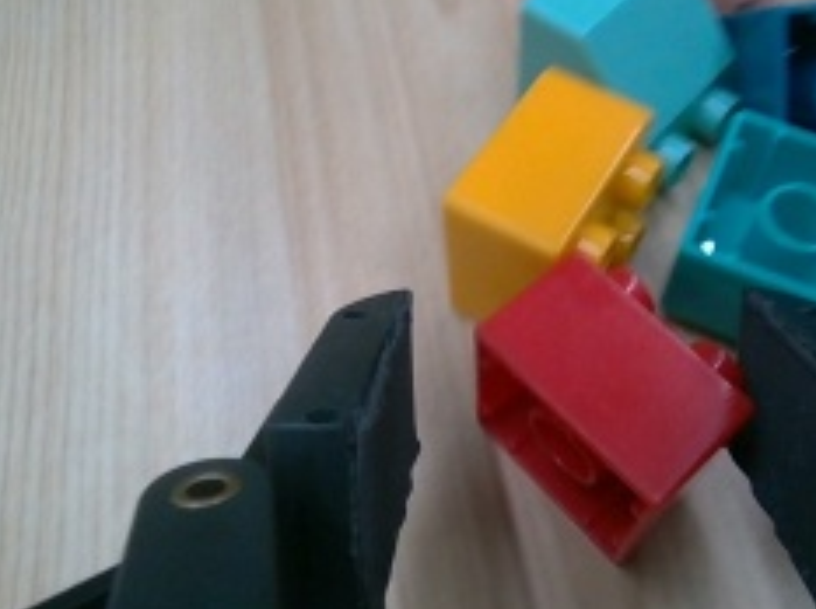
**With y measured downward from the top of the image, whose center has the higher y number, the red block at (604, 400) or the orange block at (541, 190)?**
The red block

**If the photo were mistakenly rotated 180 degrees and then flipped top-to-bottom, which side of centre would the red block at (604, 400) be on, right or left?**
Left

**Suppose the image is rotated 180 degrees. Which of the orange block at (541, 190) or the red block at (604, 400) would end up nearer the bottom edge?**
The orange block

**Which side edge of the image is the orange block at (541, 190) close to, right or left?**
Right

